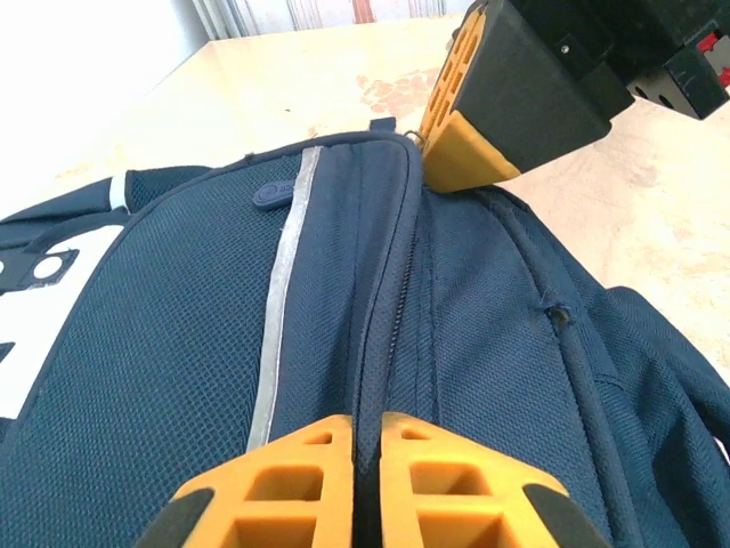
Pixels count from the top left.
Quick one: depth of the point at column 678, row 489? In inches, please. Roughly is fine.
about 5 inches
Depth estimate for the point at column 301, row 224, please. In inches, please. Roughly is fine.
about 6 inches
What is the depth value of the point at column 17, row 504? In inches, please. Roughly is fine.
about 5 inches
Which would the camera see as farther away: the point at column 148, row 388 or the point at column 222, row 62?
the point at column 222, row 62
Using depth, how far is the point at column 678, row 489 from the point at column 17, row 504? In inches, please. Roughly is fine.
about 7 inches
The point at column 218, row 250 and the point at column 554, row 385: which is further from the camera?
the point at column 218, row 250
What distance is there between the point at column 148, row 388 and the point at column 222, row 62? In inches, please. Roughly is fine.
about 24 inches
What's the length of the vector from the point at column 218, row 250 to the point at column 554, row 385? In inches, please. Roughly is fine.
about 4 inches
